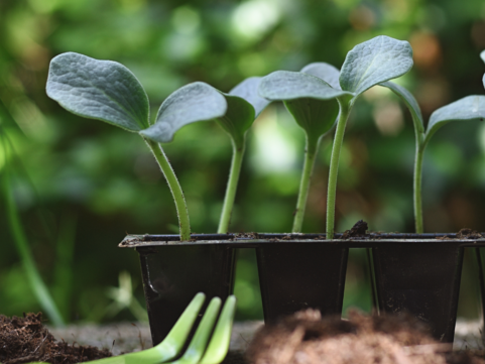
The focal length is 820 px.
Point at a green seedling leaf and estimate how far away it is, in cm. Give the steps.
Pixel: (98, 91)
Edges: (49, 68), (147, 114)
Apparent span = sqrt((147 - 49)**2 + (114 - 68)**2) = 108 px
Actual span ~ 4.5 cm
Depth = focal length * actual span / apparent span = 820 * 4.5 / 108 = 34.2 cm
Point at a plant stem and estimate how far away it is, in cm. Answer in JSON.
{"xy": [25, 248], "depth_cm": 44.7}
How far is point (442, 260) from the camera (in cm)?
35.2
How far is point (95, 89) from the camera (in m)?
0.343
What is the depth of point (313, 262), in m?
0.355
